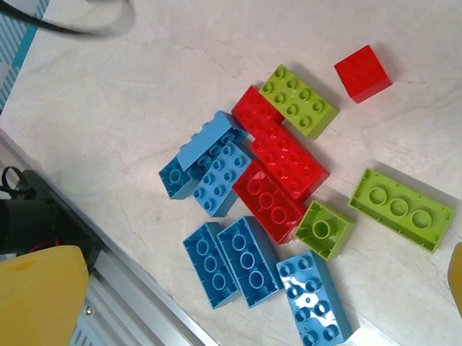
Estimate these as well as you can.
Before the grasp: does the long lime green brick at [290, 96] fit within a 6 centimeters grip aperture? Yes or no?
Yes.

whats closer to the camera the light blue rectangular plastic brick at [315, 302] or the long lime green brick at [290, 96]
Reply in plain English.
Should be the light blue rectangular plastic brick.

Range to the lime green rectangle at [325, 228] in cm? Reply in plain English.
I'd estimate 27.4 centimeters.

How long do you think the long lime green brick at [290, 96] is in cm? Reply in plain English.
Roughly 6.5 centimeters at its longest.

